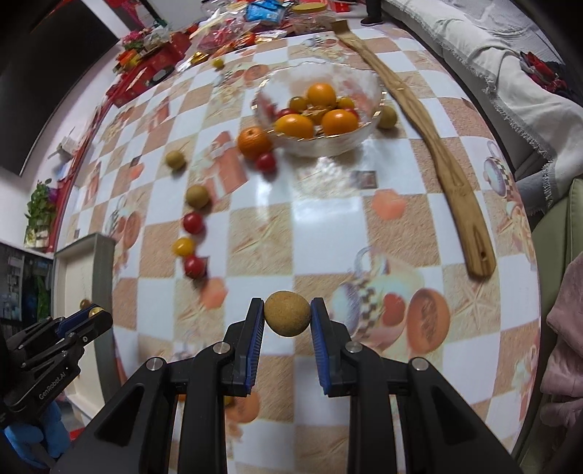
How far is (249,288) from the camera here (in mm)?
188

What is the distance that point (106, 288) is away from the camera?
0.744ft

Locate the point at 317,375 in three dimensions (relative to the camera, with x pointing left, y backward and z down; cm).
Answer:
(-2.4, -15.7, 10.0)

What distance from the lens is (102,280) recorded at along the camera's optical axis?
22.3cm

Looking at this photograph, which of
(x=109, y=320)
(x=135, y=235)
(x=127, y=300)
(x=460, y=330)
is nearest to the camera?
(x=460, y=330)

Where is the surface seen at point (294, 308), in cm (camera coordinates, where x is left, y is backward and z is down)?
(-0.4, -10.7, 2.9)

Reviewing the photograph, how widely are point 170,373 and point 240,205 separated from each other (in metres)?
0.172

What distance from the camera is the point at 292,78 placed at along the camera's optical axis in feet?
0.638

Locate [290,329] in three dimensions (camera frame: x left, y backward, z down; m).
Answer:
(-0.002, -0.107, 0.040)

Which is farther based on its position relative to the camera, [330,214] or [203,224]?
[203,224]

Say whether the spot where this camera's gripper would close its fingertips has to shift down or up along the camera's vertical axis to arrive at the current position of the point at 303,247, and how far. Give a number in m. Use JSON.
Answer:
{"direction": "up", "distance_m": 0.038}

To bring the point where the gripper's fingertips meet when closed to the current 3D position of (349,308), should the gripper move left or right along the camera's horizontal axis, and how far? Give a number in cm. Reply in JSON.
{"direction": "right", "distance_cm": 4.7}

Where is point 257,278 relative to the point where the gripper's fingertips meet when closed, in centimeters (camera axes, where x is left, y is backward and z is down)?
(2.6, -5.9, -1.1)

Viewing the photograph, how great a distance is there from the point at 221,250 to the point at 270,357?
105mm

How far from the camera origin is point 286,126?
0.596 ft

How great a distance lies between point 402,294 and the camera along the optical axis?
0.156 metres

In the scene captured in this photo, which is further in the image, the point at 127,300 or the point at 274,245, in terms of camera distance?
the point at 127,300

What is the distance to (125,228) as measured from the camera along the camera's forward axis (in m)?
0.254

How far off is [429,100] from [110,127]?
649 millimetres

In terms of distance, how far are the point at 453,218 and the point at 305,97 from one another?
0.639 ft

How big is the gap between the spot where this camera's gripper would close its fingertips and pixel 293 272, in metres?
0.056

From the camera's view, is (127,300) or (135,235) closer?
(127,300)

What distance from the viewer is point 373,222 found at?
0.176 meters

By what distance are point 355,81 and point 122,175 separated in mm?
373

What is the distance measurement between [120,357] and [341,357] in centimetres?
29.3

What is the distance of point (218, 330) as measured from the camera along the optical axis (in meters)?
0.186

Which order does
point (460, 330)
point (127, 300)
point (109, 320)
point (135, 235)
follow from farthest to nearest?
point (135, 235)
point (127, 300)
point (109, 320)
point (460, 330)
